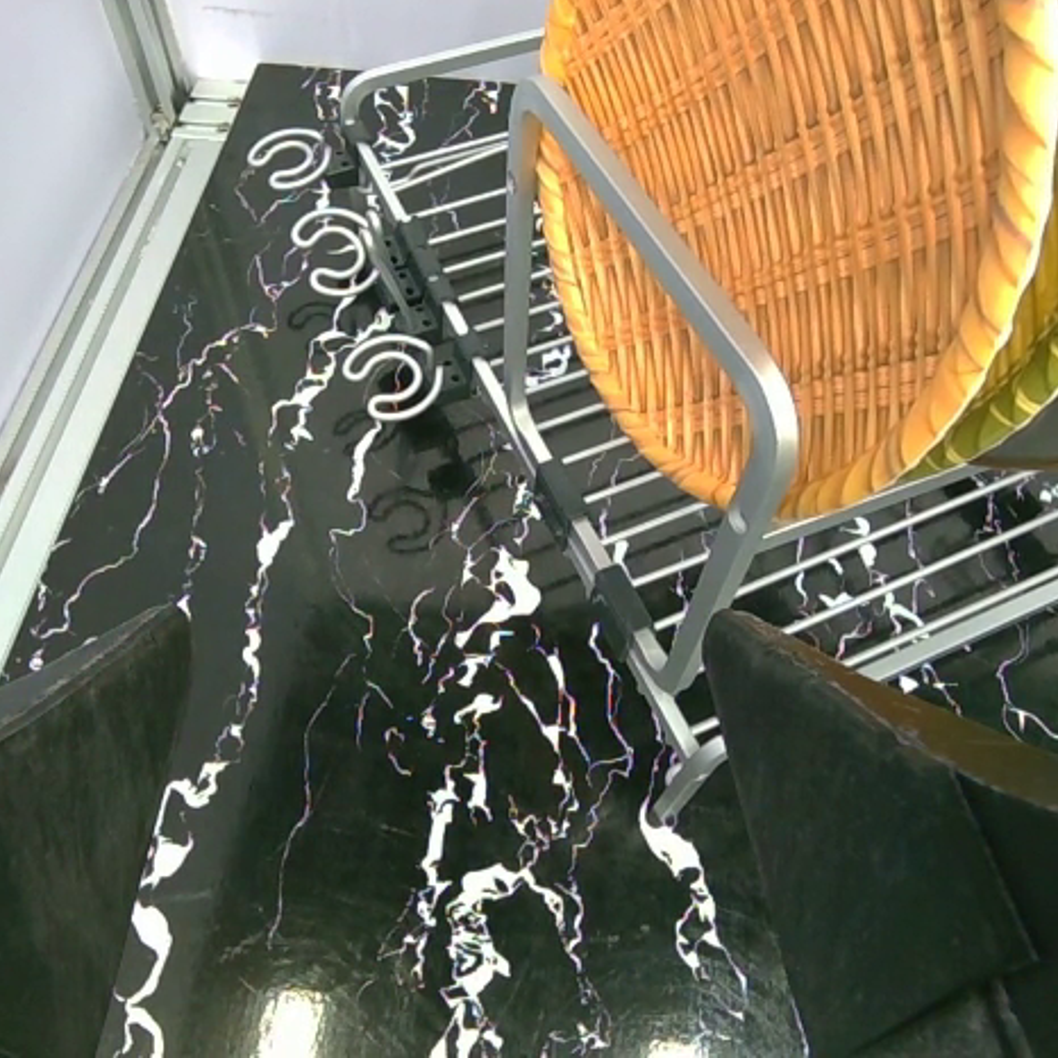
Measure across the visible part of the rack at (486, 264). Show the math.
Real size: about 36.7 cm
Opposite edges: (340, 107), (784, 581)
Size in pixels = sqrt((784 - 340)^2 + (581 - 107)^2) = 649 px
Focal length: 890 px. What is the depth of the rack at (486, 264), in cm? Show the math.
Depth = focal length * real size / size in pixels = 890 * 36.7 / 649 = 50.3 cm
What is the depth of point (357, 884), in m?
0.372
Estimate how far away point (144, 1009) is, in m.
0.349
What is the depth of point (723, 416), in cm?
24.3
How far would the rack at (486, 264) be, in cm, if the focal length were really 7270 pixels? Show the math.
Depth = focal length * real size / size in pixels = 7270 * 36.7 / 649 = 411.1 cm
